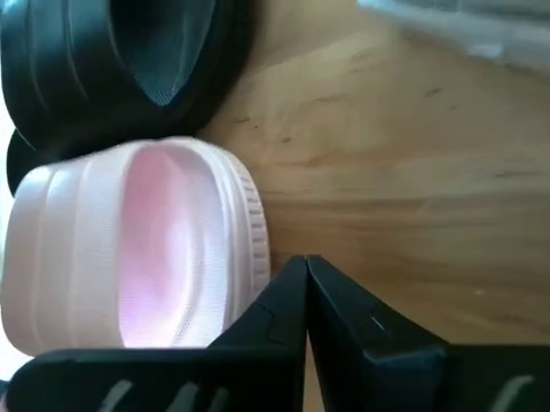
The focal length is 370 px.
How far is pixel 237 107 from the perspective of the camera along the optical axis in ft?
0.582

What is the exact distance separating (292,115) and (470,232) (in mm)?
82

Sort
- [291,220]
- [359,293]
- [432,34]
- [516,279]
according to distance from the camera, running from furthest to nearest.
1. [291,220]
2. [432,34]
3. [516,279]
4. [359,293]

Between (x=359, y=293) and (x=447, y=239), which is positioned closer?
(x=359, y=293)

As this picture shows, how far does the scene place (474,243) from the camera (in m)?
0.108

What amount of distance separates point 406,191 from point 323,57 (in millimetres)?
65

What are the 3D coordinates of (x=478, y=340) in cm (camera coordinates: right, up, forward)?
(5.7, -3.8, 10.5)

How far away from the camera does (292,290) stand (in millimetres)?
81

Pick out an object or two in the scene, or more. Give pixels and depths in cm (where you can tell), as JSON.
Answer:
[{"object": "black slide", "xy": [117, 69], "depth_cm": 16.4}, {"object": "pink slide", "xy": [257, 247]}]

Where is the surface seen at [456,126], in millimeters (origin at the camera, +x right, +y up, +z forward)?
(55, 24, 113)

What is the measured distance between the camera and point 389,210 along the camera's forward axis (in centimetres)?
12.5

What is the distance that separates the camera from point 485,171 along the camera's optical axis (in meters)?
0.107

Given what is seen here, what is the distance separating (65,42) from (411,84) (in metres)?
0.156

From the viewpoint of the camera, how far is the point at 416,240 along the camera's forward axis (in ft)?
0.388

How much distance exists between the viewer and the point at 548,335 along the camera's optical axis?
0.311 feet

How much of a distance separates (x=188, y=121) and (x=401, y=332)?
0.500ft

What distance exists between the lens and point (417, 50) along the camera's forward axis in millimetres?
123
